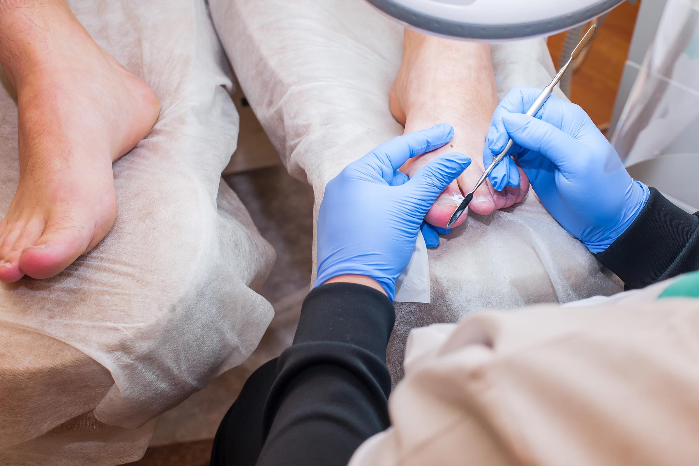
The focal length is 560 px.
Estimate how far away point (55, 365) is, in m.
0.416
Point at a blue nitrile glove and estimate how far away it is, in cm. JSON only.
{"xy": [382, 208], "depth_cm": 43.4}
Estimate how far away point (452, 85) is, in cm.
51.1
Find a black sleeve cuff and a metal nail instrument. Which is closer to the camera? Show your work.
Black sleeve cuff: pixel (347, 317), depth ≈ 38.1 cm
Metal nail instrument: pixel (530, 114), depth ≈ 44.2 cm
Compare the depths: 38.1 < 44.2
Answer: black sleeve cuff
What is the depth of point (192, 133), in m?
0.553
